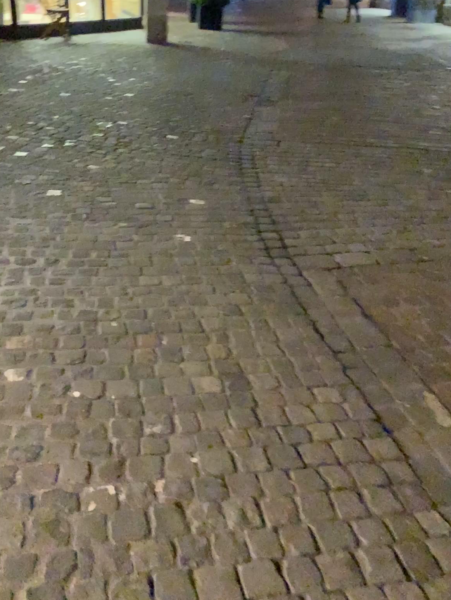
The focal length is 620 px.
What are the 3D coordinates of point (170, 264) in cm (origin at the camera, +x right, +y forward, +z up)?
(-27, 296, 17)

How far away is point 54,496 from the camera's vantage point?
1623 millimetres

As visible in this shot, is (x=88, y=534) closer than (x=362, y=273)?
Yes

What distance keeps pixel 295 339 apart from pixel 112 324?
0.73m

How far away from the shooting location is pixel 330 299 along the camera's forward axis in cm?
278

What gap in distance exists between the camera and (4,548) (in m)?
1.46

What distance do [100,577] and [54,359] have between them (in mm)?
912

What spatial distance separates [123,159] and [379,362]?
106 inches

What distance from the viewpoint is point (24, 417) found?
1.88 metres

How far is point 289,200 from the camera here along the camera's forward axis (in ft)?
12.9

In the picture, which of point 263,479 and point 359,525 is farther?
point 263,479

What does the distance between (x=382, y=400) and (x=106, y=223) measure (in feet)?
6.03

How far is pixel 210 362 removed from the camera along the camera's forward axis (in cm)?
226

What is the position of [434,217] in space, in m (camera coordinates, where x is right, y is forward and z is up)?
(1.26, 3.76, 0.50)

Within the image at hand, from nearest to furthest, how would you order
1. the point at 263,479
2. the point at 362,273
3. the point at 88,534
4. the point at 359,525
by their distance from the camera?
the point at 88,534
the point at 359,525
the point at 263,479
the point at 362,273

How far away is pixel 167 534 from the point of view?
156cm

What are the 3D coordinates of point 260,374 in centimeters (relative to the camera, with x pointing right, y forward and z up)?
(13, 223, -27)

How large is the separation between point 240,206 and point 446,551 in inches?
99.7

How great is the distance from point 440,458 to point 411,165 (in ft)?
10.8

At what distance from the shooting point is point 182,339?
2374mm

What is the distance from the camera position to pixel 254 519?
64.2 inches

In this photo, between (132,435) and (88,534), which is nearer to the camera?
(88,534)

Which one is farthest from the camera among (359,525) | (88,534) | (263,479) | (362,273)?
(362,273)
